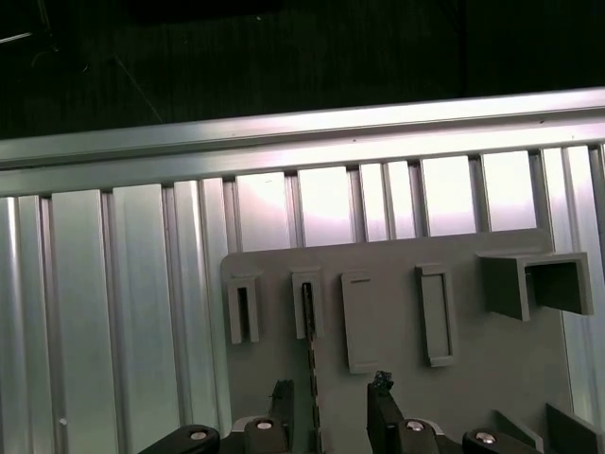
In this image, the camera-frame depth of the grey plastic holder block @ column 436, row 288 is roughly twenty-two centimetres.
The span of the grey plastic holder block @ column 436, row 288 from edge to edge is two centimetres.
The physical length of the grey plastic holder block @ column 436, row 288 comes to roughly six centimetres.
